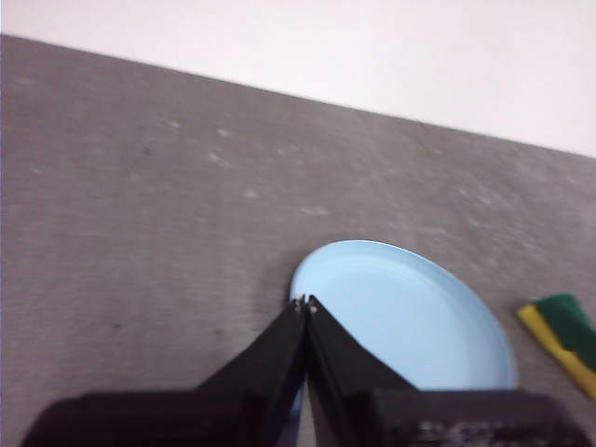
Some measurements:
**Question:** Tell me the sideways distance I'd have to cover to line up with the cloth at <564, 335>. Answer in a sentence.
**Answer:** My estimate is 25.9 cm right.

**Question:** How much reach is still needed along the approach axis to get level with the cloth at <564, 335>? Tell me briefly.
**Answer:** 24.3 cm along the approach axis.

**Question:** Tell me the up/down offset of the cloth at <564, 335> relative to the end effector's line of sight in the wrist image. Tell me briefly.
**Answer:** 18.1 cm down in the wrist view.

